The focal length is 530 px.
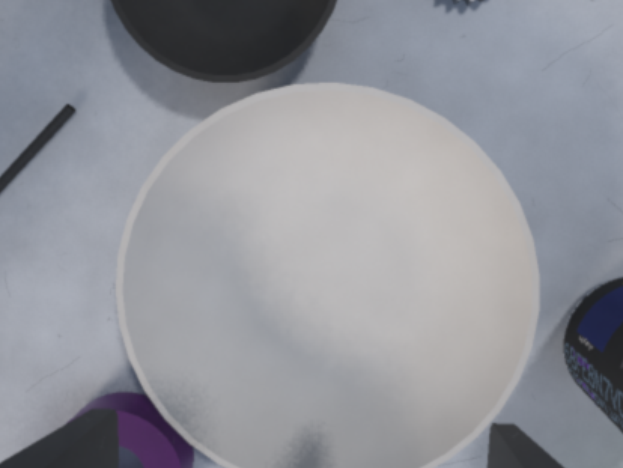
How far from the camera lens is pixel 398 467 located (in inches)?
9.21

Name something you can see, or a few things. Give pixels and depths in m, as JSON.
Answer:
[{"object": "bowl", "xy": [327, 288], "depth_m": 0.253}]

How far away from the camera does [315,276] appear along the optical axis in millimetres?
252

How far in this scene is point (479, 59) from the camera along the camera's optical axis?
0.770 feet

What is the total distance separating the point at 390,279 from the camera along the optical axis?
25.0 centimetres

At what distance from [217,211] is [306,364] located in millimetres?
86

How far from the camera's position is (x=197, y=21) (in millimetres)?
238

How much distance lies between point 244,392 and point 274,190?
97 mm

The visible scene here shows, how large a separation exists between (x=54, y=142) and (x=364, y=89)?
5.97 inches

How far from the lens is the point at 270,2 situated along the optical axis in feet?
0.769

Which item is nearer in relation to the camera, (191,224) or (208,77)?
(208,77)

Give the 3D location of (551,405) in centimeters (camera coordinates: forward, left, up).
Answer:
(25.7, -11.9, -8.5)

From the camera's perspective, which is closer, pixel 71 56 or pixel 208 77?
pixel 208 77

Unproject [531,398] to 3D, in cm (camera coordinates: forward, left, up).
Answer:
(25.7, -10.9, -8.1)

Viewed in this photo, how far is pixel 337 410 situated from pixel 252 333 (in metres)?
0.055

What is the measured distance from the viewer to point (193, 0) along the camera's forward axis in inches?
9.33

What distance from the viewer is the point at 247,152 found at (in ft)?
0.761
